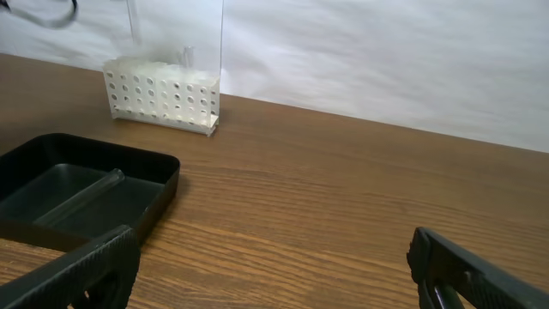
The gap between the jaw tips and the black rectangular plastic tray at (60, 164) is about 388 millimeters.
The left/right gap between the gripper fingers and the white perforated plastic rack at (160, 95) measures 194 millimeters to the left.
The approach-axis offset between the TCP and the white perforated plastic rack at (160, 95) is 382 millimeters.
